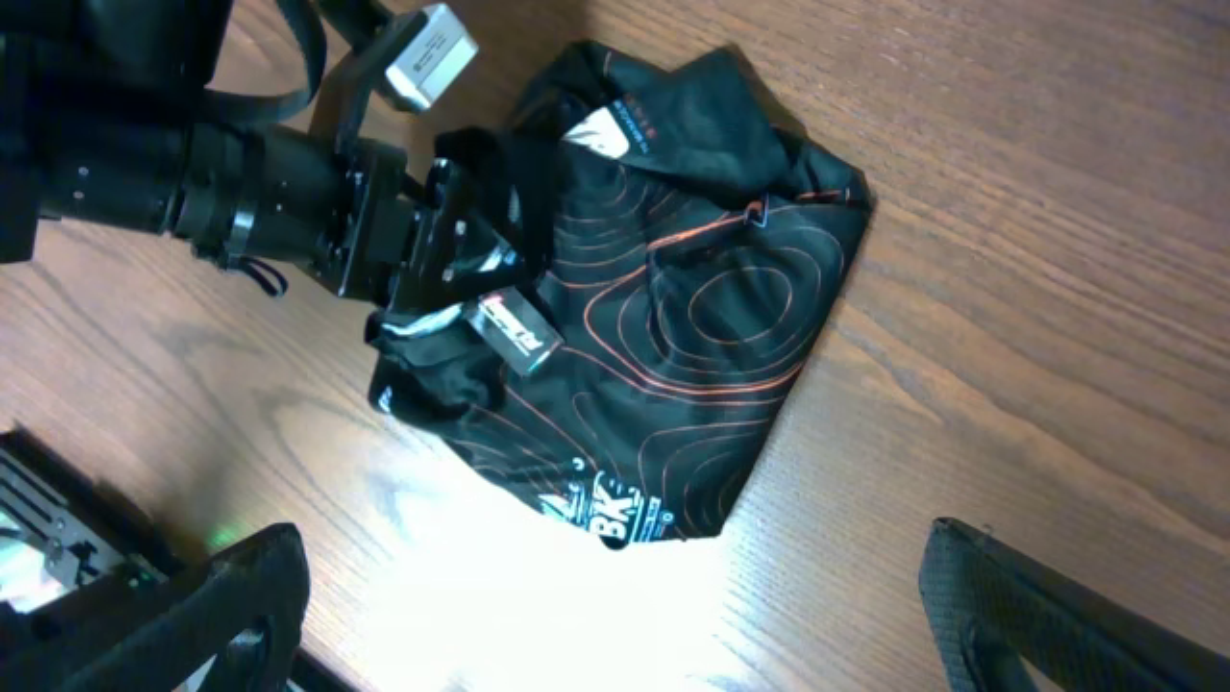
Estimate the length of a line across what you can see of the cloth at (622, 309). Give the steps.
Real size ~ 24.1 cm
Opposite edges: (505, 487), (756, 107)
Size in pixels = sqrt((756 - 505)**2 + (487 - 107)**2) = 455 px
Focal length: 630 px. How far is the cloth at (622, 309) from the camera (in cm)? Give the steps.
Distance = focal length * real size / size in pixels = 630 * 24.1 / 455 = 33.4 cm
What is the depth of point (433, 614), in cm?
42.9
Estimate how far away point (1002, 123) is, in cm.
28.0
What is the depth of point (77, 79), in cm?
19.1
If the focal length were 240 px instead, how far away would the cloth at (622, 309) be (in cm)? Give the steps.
Distance = focal length * real size / size in pixels = 240 * 24.1 / 455 = 12.7 cm
